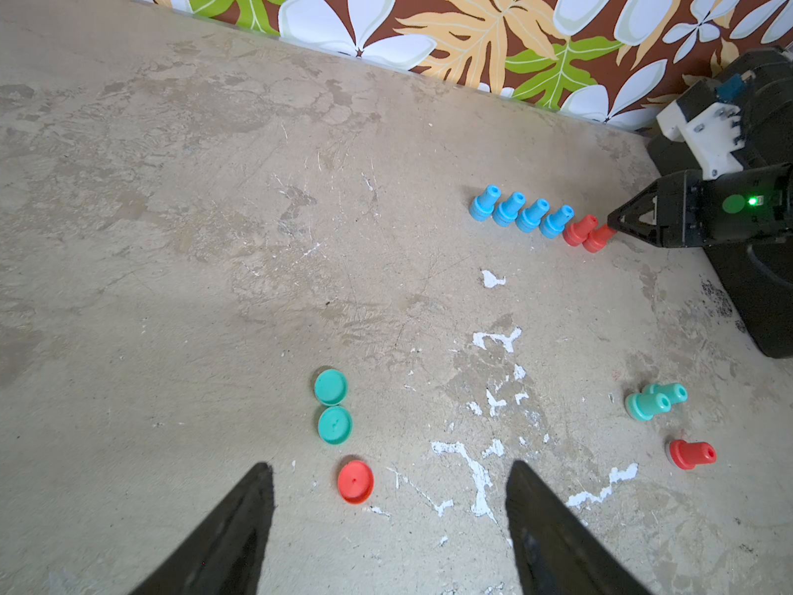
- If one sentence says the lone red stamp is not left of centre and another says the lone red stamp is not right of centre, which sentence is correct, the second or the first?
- The first.
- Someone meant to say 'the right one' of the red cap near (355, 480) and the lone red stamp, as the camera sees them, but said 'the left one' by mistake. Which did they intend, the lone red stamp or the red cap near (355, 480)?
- The lone red stamp.
